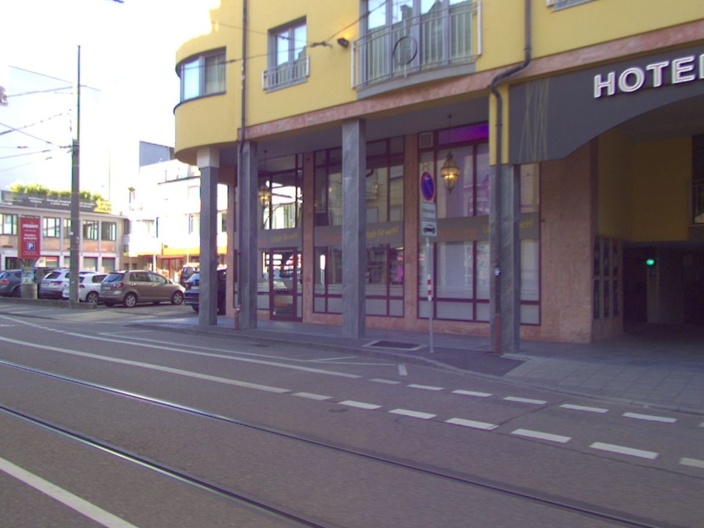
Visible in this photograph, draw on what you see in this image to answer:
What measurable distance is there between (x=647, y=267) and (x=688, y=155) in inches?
182

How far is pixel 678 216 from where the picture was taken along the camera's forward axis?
1609 centimetres

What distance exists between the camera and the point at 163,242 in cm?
5054

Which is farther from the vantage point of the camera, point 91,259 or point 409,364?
point 91,259

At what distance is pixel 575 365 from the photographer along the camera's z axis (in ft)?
33.9

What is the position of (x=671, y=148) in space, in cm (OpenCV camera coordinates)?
(812, -289, 1620)

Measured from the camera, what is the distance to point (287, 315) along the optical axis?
72.2ft

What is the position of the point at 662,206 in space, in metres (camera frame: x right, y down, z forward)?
(7.94, -1.45, 16.28)

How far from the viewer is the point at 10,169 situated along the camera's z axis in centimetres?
4807

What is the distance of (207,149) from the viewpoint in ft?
53.9

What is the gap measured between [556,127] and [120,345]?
9862 mm

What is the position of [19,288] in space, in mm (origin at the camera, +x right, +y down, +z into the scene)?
(-16475, 1162, 27487)

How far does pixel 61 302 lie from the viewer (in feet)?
81.0

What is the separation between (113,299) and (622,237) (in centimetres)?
1874

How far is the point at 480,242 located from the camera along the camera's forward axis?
1479 cm

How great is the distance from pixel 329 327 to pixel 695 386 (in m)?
9.77

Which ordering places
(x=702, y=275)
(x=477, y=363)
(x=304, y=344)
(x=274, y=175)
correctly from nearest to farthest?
(x=477, y=363)
(x=304, y=344)
(x=274, y=175)
(x=702, y=275)

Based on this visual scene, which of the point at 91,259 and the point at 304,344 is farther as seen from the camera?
the point at 91,259

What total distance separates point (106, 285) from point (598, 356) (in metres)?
19.7

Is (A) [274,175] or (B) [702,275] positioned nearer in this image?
(A) [274,175]

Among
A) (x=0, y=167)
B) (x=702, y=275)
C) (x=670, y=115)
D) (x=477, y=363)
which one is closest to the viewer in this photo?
(x=477, y=363)

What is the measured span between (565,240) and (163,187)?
143 ft

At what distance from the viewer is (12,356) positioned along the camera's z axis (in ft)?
33.9
